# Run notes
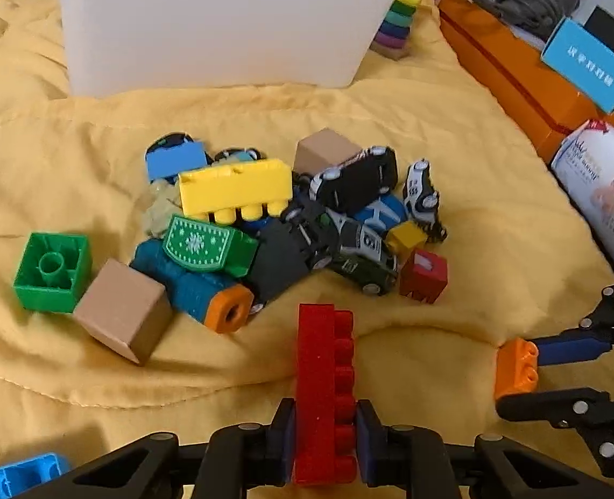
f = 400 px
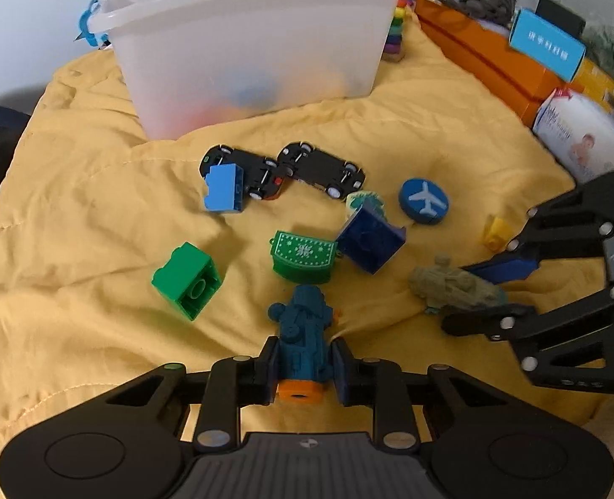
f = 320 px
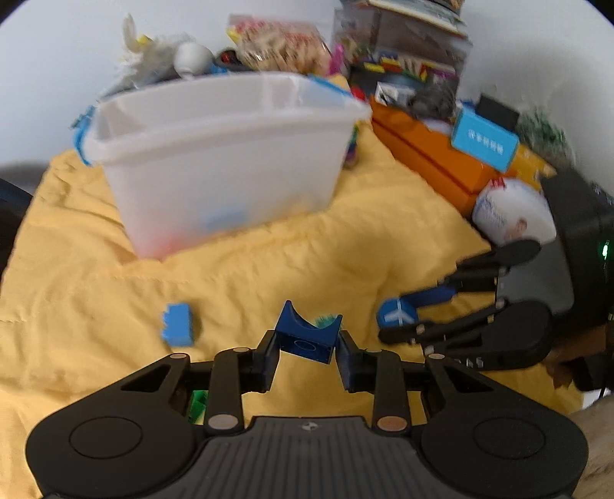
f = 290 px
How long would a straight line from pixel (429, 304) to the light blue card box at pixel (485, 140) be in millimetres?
267

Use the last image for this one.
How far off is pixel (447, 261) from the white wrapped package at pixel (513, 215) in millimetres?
147

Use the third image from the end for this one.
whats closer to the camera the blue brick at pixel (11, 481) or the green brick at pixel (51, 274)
blue brick

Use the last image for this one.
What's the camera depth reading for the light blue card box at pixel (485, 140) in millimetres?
311

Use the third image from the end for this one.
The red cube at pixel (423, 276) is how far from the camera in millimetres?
194

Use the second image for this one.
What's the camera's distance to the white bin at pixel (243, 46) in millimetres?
197

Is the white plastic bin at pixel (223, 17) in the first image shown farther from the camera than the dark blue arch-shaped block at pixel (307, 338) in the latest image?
Yes.

